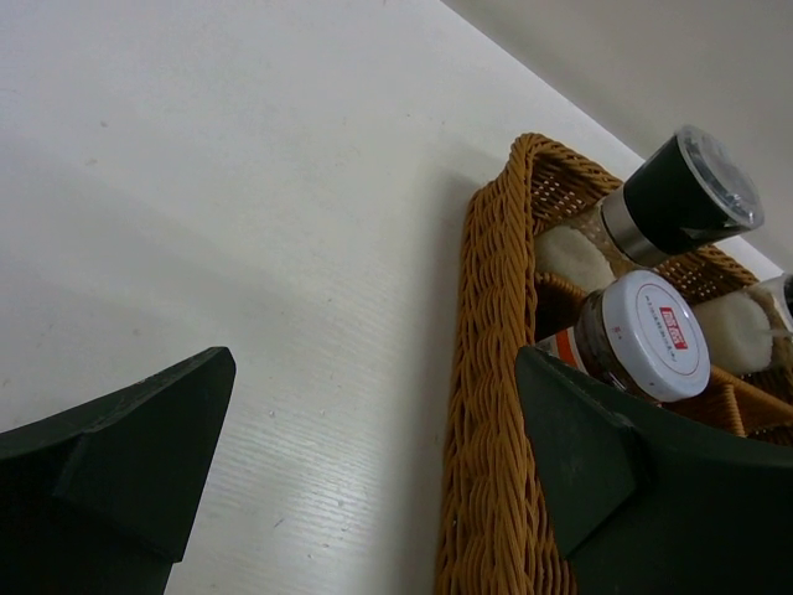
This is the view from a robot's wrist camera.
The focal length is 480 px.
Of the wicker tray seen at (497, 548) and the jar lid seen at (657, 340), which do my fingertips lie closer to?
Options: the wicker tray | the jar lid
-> the wicker tray
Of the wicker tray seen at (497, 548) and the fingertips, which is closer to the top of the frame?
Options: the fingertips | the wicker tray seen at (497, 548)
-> the fingertips
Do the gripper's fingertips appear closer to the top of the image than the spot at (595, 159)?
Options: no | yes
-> no
